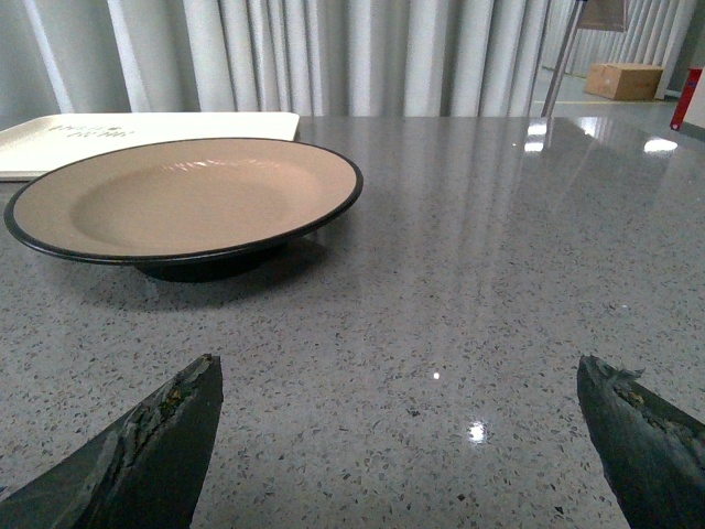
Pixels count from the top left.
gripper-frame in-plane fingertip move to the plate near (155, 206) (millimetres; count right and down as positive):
[-161, 57]
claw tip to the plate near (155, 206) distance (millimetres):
294
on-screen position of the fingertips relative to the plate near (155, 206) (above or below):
below
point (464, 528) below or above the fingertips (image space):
below
